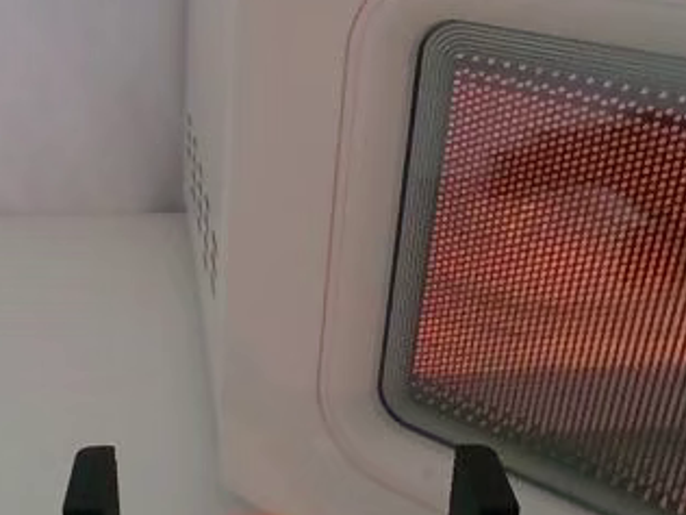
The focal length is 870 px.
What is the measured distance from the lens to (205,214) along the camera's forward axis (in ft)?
1.348

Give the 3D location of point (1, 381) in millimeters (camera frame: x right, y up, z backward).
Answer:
(-159, -58, -392)

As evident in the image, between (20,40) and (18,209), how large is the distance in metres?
0.114

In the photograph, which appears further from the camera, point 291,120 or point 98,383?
point 98,383

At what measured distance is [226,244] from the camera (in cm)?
29.0

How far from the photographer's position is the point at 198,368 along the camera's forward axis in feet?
1.373

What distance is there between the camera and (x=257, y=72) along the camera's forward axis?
0.817 feet

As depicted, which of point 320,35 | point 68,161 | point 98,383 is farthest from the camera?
point 68,161

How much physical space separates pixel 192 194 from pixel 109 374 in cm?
13.5

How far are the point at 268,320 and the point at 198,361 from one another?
0.471ft

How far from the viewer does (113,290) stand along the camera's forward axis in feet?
1.561

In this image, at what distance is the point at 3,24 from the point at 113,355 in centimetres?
22.0

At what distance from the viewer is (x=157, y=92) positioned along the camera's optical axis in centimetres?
53.0

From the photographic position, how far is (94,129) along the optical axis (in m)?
0.532

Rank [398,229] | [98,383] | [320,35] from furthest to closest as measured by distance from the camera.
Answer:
[98,383]
[398,229]
[320,35]

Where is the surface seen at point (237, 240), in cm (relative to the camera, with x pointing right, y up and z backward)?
(-3.4, 0.6, -27.8)

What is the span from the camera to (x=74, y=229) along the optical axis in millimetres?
537

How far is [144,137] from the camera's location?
0.543 m

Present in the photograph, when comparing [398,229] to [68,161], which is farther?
[68,161]

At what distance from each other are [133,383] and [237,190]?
168 millimetres

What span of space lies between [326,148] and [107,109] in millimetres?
306

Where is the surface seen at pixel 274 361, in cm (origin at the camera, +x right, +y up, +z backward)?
(-2.4, -3.5, -29.7)
